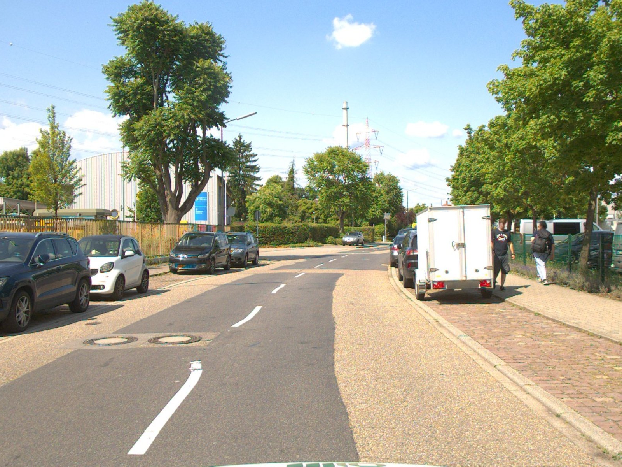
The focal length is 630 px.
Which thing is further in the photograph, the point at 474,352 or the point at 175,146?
the point at 175,146

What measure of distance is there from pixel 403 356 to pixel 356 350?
0.64 m

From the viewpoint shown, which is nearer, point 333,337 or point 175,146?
point 333,337

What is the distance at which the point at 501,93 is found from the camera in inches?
559

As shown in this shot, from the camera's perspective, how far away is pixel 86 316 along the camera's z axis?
491 inches

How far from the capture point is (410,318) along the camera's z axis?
38.7 ft

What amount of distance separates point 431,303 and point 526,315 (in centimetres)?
272

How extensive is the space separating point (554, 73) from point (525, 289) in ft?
17.6

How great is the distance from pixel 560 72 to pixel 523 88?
1177 millimetres

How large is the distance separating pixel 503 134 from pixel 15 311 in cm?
1863

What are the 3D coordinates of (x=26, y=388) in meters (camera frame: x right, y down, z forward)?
(-2.87, 1.49, 6.30)

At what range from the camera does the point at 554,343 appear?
895cm

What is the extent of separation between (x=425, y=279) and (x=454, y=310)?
155 centimetres

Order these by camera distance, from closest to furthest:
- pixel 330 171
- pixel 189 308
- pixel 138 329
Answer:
1. pixel 138 329
2. pixel 189 308
3. pixel 330 171

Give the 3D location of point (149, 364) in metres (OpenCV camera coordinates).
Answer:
(-1.92, 1.48, 7.44)

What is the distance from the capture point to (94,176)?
210 feet

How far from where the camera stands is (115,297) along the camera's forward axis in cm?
1526

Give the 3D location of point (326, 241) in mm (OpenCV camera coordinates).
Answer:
(1815, 883, 74807)

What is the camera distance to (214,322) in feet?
36.5

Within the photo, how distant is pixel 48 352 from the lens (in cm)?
827

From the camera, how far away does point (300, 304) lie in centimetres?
1379

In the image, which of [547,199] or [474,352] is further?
[547,199]

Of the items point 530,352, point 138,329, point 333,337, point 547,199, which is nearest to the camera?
point 530,352
